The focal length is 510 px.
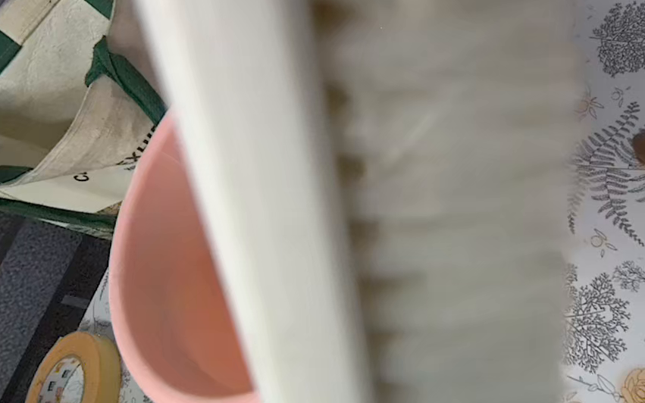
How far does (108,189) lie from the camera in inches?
18.39

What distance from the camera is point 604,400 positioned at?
1.002 feet

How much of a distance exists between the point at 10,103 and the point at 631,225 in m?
0.57

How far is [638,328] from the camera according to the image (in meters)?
0.31

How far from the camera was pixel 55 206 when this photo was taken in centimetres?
47.4

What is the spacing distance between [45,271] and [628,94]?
657 millimetres

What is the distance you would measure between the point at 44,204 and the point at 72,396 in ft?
0.71

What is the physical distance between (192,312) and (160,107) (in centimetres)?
16.4

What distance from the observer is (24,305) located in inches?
25.72

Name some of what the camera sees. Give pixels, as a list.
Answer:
- white brush (335, 176)

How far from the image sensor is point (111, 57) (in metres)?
0.37

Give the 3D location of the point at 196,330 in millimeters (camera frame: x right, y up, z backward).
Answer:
(-74, -71, -321)

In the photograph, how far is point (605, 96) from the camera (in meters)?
0.36

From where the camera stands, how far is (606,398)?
0.30 m

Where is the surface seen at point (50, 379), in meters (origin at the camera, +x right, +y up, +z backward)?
(-0.295, -0.179, -0.600)
